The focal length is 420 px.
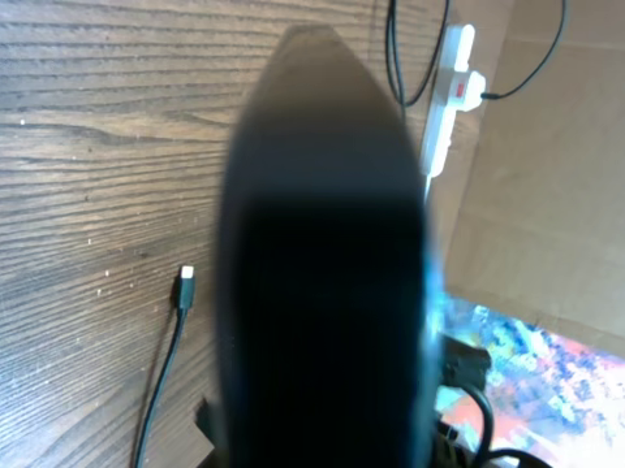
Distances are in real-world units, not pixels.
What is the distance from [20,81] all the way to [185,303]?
0.159 metres

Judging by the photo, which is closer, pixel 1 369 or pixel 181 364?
pixel 1 369

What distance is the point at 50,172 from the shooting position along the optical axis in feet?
0.608

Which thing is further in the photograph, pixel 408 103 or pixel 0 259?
pixel 408 103

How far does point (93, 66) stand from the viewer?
0.187 meters

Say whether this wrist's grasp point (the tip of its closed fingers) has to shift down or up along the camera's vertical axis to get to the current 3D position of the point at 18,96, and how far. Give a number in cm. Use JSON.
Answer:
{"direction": "up", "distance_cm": 8.8}

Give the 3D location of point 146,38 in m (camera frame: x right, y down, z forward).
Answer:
(-0.081, -0.095, 0.204)

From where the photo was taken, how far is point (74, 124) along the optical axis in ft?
0.616

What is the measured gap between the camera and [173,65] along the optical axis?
22.2cm

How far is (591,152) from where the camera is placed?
2.747 ft

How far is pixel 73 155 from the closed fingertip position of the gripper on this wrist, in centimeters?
16.0

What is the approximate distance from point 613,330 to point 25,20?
108.7cm

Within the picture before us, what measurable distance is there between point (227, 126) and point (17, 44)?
123mm

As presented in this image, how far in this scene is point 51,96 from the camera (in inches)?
6.94

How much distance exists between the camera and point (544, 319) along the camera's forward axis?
959 millimetres

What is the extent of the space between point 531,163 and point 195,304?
0.842 m

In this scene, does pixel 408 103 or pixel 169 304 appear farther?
pixel 408 103

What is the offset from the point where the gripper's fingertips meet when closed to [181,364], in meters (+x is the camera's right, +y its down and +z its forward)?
(-0.093, 0.060, 0.207)

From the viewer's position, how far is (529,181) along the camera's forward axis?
910 millimetres

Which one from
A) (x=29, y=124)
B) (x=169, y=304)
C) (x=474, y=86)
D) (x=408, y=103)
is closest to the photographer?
(x=29, y=124)

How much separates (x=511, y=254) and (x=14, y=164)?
0.983 m

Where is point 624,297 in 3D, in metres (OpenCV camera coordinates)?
(0.645, 0.131, 0.864)

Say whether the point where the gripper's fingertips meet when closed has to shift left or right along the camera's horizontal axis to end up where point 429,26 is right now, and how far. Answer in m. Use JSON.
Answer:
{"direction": "right", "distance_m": 0.139}

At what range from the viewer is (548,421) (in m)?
1.019

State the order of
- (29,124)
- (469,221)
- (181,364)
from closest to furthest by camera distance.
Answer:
(29,124)
(181,364)
(469,221)

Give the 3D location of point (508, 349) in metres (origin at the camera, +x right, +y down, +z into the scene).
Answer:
(0.481, 0.283, 1.031)

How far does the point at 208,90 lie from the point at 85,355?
16.4cm
